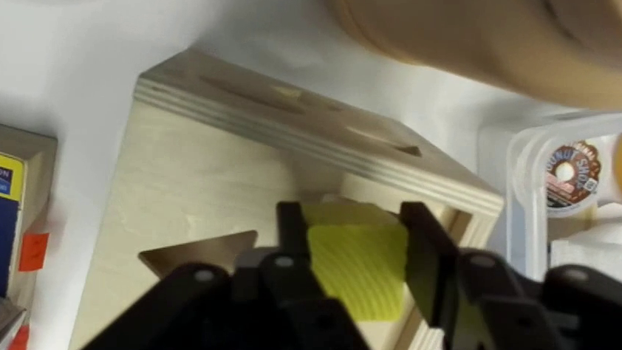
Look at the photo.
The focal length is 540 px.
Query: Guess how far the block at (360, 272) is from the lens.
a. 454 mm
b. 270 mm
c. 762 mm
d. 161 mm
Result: d
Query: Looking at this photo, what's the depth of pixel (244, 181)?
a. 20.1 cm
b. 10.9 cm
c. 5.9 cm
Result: a
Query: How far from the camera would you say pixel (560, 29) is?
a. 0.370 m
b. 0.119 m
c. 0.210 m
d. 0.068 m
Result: b
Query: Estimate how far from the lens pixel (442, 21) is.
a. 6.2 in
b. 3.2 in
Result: a
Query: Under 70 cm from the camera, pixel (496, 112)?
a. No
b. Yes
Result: b
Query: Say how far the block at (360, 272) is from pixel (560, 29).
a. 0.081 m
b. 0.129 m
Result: a
